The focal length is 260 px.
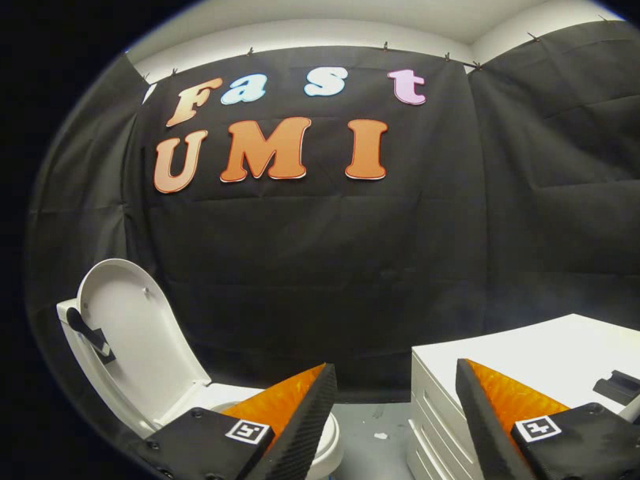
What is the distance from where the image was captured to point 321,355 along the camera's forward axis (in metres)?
1.046

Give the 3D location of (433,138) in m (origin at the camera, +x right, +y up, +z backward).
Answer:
(0.475, 0.544, -1.012)

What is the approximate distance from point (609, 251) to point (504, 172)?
1.983 ft

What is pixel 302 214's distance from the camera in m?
1.064

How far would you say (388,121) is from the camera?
40.88 inches

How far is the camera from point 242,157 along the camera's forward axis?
1083 millimetres

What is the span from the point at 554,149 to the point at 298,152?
3.436 feet

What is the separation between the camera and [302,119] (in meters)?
1.067

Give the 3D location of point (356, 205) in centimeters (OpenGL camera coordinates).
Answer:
(14.3, 16.0, -104.6)

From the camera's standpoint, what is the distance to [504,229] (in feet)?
2.883

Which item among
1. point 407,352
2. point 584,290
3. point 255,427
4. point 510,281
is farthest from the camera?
point 407,352

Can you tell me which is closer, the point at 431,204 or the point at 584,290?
the point at 584,290

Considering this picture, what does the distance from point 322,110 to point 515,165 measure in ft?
2.945

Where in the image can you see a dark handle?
[89,333]

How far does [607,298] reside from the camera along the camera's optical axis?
39.3cm

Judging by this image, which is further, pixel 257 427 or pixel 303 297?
pixel 303 297

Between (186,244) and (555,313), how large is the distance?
1.618 meters

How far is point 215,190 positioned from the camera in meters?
1.097
